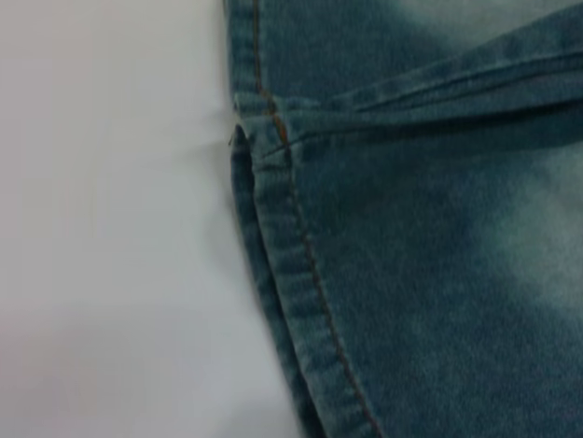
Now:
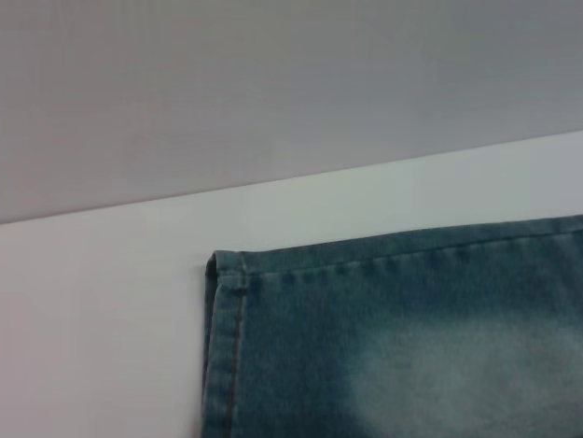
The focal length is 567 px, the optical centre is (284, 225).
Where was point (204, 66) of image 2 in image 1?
out of view
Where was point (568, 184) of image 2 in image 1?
out of view
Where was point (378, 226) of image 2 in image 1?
out of view
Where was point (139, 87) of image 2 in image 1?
out of view
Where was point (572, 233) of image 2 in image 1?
out of view
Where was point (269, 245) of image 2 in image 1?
out of view
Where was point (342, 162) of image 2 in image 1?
out of view
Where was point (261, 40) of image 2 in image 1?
out of view
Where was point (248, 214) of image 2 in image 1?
out of view
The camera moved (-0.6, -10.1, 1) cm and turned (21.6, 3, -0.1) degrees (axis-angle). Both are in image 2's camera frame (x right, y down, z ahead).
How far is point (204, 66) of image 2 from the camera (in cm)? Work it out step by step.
In image 1: out of view, so can't triangulate
Depth by eye ≈ 33.4 cm
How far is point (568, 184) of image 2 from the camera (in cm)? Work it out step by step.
In image 1: out of view, so can't triangulate
Depth by eye ≈ 45.9 cm
